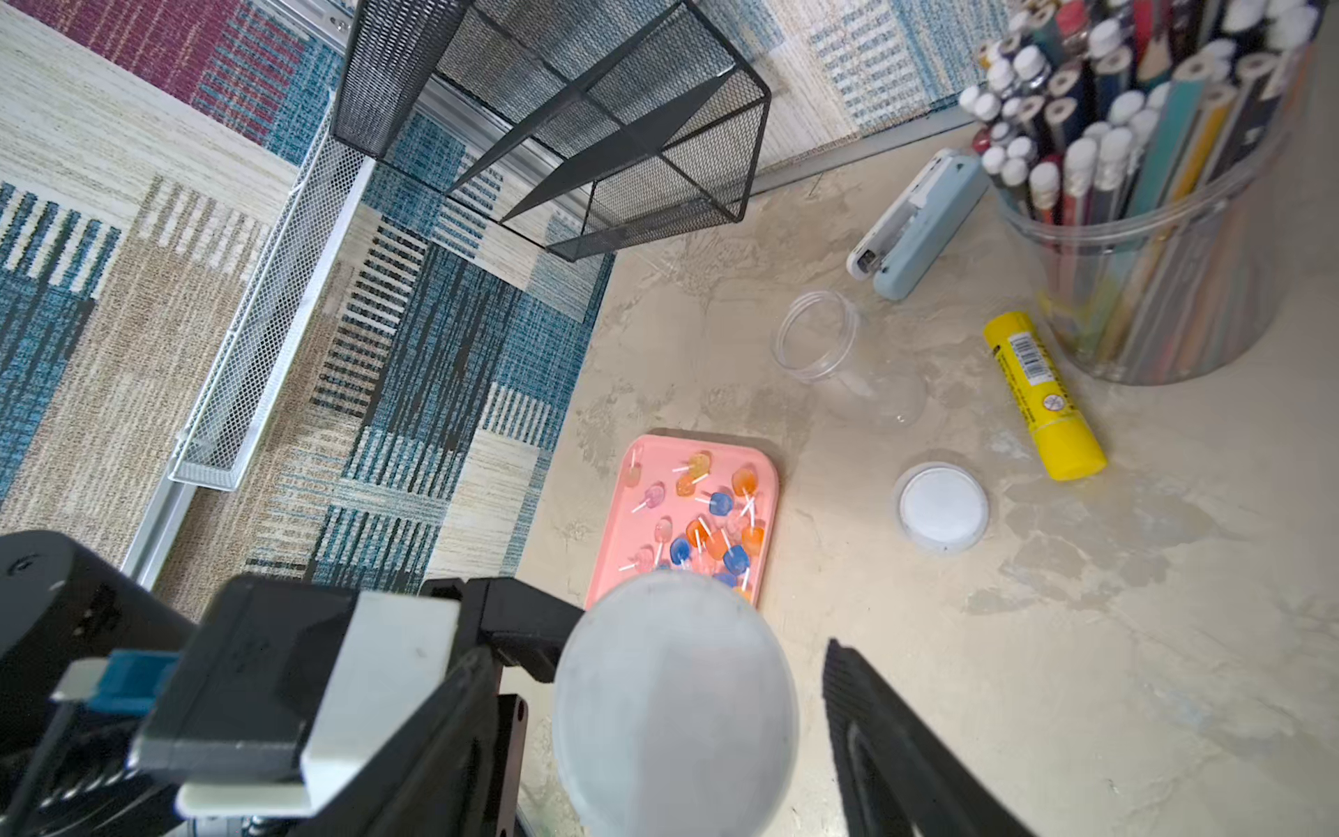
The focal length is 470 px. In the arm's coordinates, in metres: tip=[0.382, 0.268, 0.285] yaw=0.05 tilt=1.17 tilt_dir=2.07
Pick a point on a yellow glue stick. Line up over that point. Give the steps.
Yellow glue stick: pixel (1067, 446)
Spot straight below the gripper: (1019, 698)
Error right in the picture ≈ 0.064 m
Error up in the picture ≈ 0.112 m
Picture right, in the arm's axes = (cos(yaw), sin(yaw)) = (cos(0.05), sin(0.05)) = (0.999, 0.050)
Picture up, in the arm's axes = (-sin(yaw), cos(yaw)) = (-0.050, 0.999)
Move = error right × picture right + error up × picture up = 0.064 × (0.999, 0.050) + 0.112 × (-0.050, 0.999) = (0.058, 0.115) m
Target = tip + move = (0.382, 0.268) + (0.058, 0.115) = (0.440, 0.383) m
Distance to move = √(0.058² + 0.115²) = 0.129 m
Lined up already (within 0.02 m)? 0.129 ≥ 0.02, so no
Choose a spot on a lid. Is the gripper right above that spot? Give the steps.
Lid: pixel (941, 498)
Spot straight below the gripper: (1019, 698)
Error right in the picture ≈ -0.009 m
Error up in the picture ≈ 0.109 m
Picture right, in the arm's axes = (cos(yaw), sin(yaw)) = (cos(0.05), sin(0.05)) = (0.999, 0.050)
Picture up, in the arm's axes = (-sin(yaw), cos(yaw)) = (-0.050, 0.999)
Move = error right × picture right + error up × picture up = -0.009 × (0.999, 0.050) + 0.109 × (-0.050, 0.999) = (-0.014, 0.108) m
Target = tip + move = (0.382, 0.268) + (-0.014, 0.108) = (0.368, 0.376) m
Distance to move = √((-0.014)² + 0.108²) = 0.109 m
Lined up (within 0.02 m)? 0.109 ≥ 0.02, so no
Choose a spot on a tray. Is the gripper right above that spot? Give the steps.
Tray: pixel (662, 455)
Spot straight below the gripper: (1019, 698)
Error right in the picture ≈ -0.269 m
Error up in the picture ≈ 0.221 m
Picture right, in the arm's axes = (cos(yaw), sin(yaw)) = (cos(0.05), sin(0.05)) = (0.999, 0.050)
Picture up, in the arm's axes = (-sin(yaw), cos(yaw)) = (-0.050, 0.999)
Move = error right × picture right + error up × picture up = -0.269 × (0.999, 0.050) + 0.221 × (-0.050, 0.999) = (-0.280, 0.207) m
Target = tip + move = (0.382, 0.268) + (-0.280, 0.207) = (0.102, 0.475) m
Distance to move = √((-0.280)² + 0.207²) = 0.348 m
Lined up (within 0.02 m)? 0.348 ≥ 0.02, so no
